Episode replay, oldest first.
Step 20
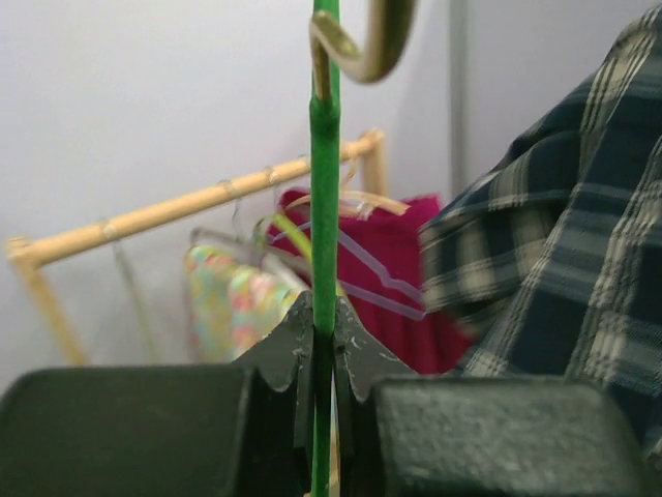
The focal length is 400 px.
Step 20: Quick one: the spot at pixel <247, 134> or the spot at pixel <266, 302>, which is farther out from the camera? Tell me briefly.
Farther: the spot at pixel <247, 134>

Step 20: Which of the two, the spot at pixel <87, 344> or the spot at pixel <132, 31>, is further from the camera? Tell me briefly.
It would be the spot at pixel <87, 344>.

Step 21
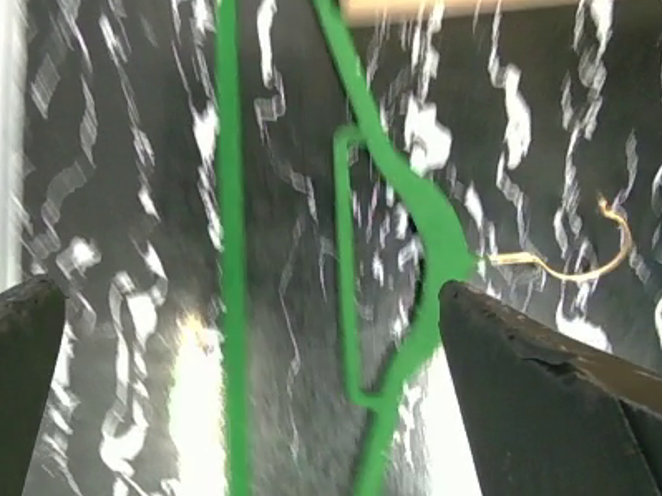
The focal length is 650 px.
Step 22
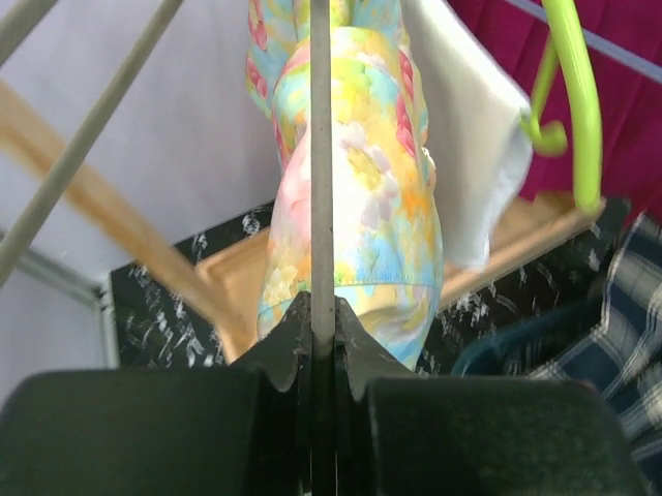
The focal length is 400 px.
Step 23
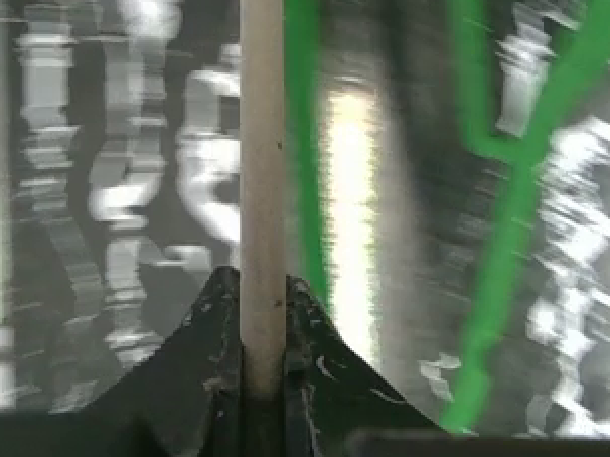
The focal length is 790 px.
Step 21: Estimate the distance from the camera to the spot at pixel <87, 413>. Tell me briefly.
Close to 35.0 cm.

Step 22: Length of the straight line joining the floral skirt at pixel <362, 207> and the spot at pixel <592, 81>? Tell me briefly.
About 11.4 cm, straight-line.

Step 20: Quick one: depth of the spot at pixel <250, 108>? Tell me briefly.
About 73.5 cm from the camera.

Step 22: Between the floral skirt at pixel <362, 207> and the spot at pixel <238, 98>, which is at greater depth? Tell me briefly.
Probably the spot at pixel <238, 98>.

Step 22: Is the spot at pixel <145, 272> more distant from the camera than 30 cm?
Yes

